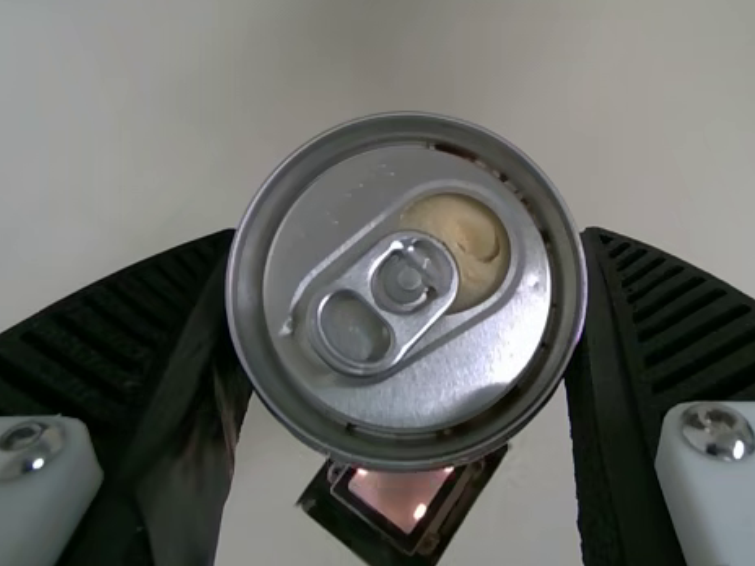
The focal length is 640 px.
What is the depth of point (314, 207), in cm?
10.5
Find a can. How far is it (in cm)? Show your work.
Location: (407, 262)
Opposite edges: (405, 113), (405, 470)
Size in the image = 470 - 113 = 357 px
Real size ~ 5.7 cm
Depth = focal length * real size / size in the image = 640 * 5.7 / 357 = 10.2 cm
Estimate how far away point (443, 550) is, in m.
0.252
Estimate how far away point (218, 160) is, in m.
0.308
